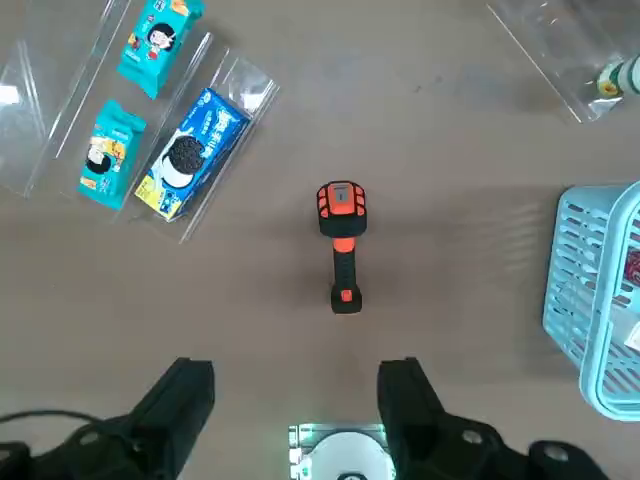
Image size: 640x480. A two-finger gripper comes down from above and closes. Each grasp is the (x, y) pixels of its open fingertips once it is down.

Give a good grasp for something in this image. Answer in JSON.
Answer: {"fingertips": [[326, 251], [360, 246]]}

